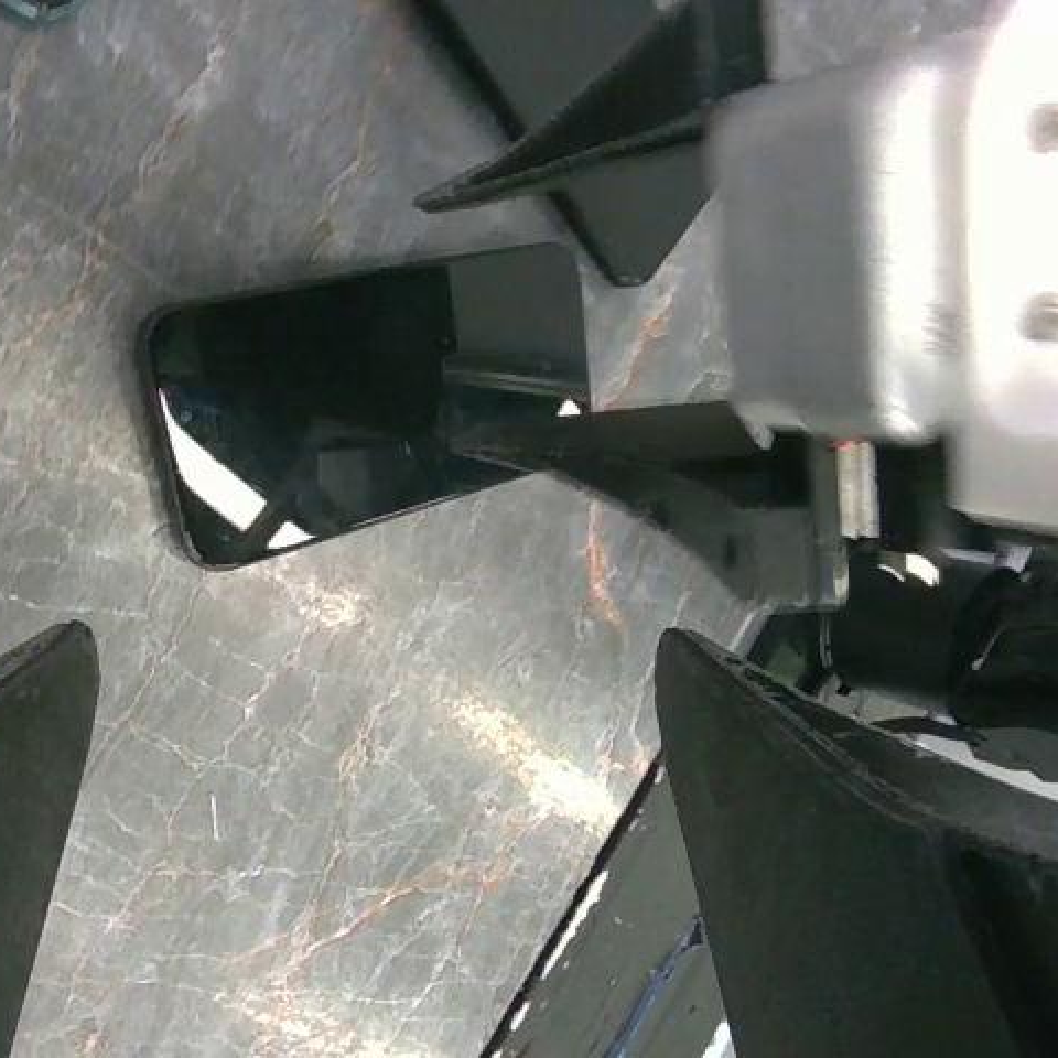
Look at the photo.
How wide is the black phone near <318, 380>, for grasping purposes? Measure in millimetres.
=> roughly 69 mm
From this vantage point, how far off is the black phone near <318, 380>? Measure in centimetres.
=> roughly 26.4 cm
